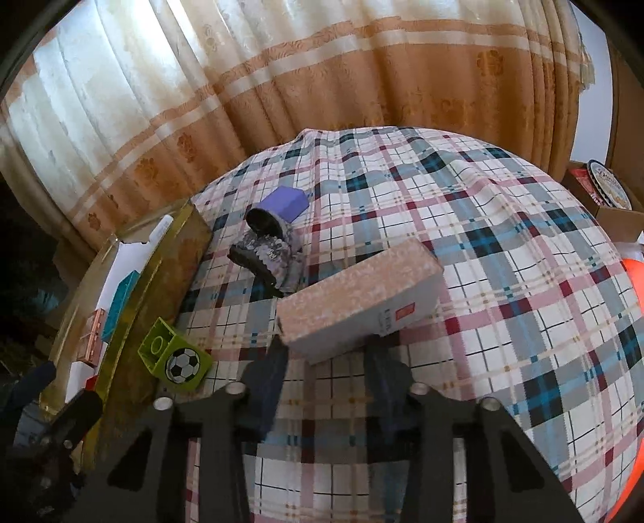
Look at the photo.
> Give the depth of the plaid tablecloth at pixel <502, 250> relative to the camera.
About 133 millimetres
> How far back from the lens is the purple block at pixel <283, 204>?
About 217 millimetres
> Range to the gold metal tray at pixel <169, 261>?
About 190 millimetres
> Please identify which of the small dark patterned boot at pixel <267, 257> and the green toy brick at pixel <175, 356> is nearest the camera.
The green toy brick
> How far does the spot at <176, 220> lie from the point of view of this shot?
About 203 millimetres
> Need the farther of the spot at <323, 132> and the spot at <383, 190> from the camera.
The spot at <323, 132>
